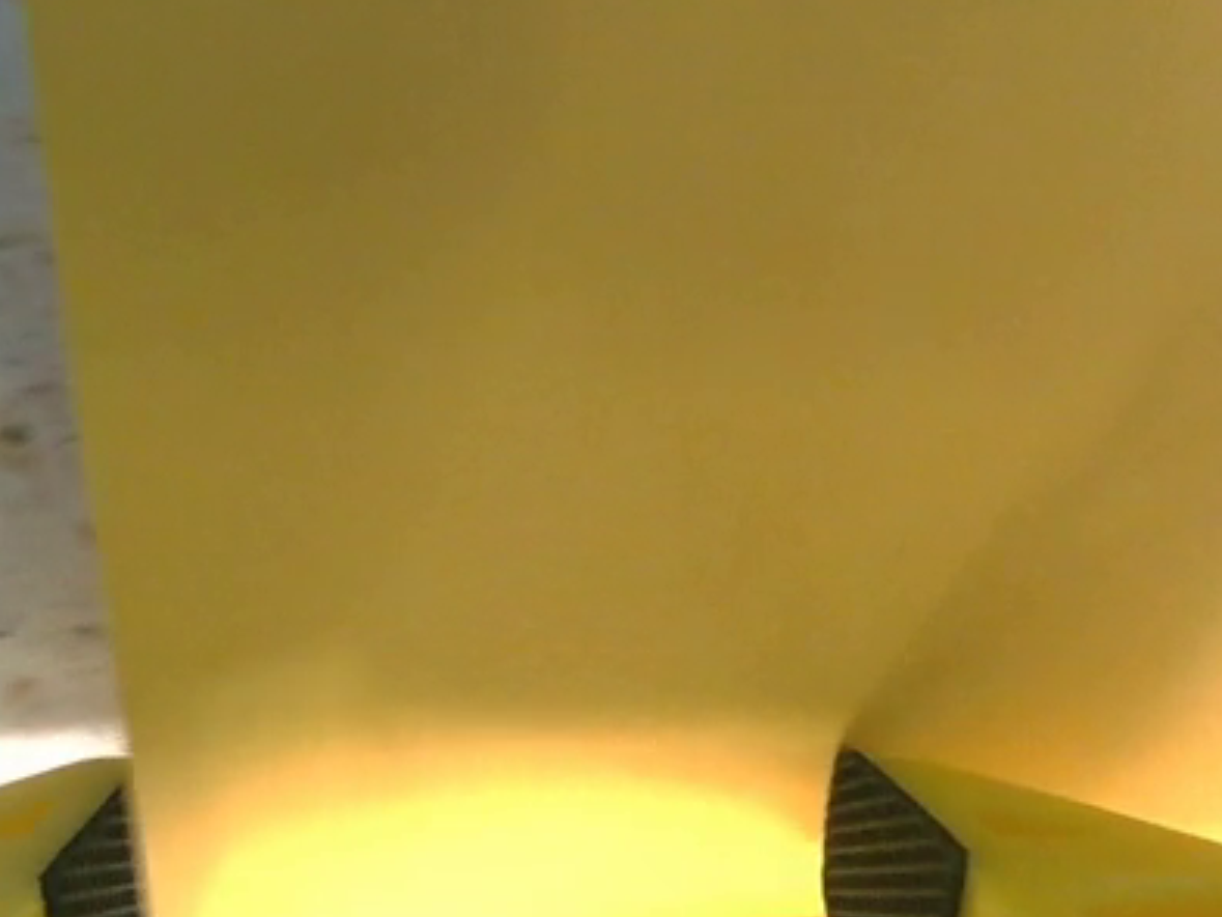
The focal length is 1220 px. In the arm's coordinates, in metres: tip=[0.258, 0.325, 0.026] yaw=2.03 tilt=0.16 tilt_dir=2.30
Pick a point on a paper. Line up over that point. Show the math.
Paper: at (548, 172)
Going straight down, the gripper lands at: (480, 710)
Gap right in the picture ≈ 0.005 m
Gap up in the picture ≈ 0.047 m
Picture right, in the arm's axes = (cos(yaw), sin(yaw)) = (cos(2.03), sin(2.03)) = (-0.443, 0.896)
Picture up, in the arm's axes = (-sin(yaw), cos(yaw)) = (-0.896, -0.443)
Move = gap right * picture right + gap up * picture up = 0.005 * (-0.443, 0.896) + 0.047 * (-0.896, -0.443) = (-0.044, -0.016) m
New position = tip + move = (0.258, 0.325) + (-0.044, -0.016) = (0.214, 0.309) m
Length of the move = sqrt((-0.044)^2 + (-0.016)^2) = 0.047 m
Lined up before the move (within 0.02 m)? 0.047 >= 0.02, so no
